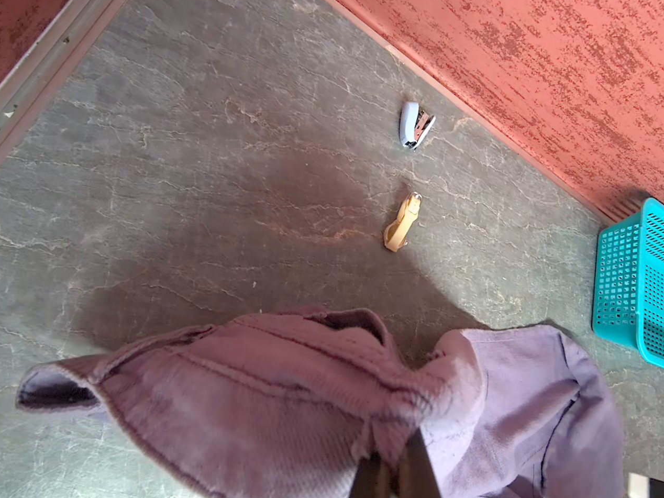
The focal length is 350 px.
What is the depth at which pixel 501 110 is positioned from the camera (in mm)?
547

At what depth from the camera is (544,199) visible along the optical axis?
0.585m

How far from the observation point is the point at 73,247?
0.372 m

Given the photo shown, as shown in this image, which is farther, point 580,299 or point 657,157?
point 580,299

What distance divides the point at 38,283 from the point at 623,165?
78.7 centimetres

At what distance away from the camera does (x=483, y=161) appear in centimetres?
54.7

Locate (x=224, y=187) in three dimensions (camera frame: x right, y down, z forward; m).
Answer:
(-0.114, -0.064, 0.418)

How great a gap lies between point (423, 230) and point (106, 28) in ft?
1.366

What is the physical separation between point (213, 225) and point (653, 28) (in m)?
0.538

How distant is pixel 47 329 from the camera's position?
1.178 ft

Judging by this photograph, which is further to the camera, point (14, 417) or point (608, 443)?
point (608, 443)

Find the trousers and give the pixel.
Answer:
[275, 415]

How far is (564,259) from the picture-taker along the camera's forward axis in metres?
0.584

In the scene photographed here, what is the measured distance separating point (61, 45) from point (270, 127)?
22.3 cm

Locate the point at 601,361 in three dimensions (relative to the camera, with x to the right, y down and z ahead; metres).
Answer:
(0.501, 0.196, 0.584)

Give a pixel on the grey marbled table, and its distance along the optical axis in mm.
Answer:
[166, 170], 403 mm

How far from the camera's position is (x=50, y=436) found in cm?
35.1

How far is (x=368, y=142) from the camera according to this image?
0.483 m

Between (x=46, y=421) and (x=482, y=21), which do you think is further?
(x=482, y=21)
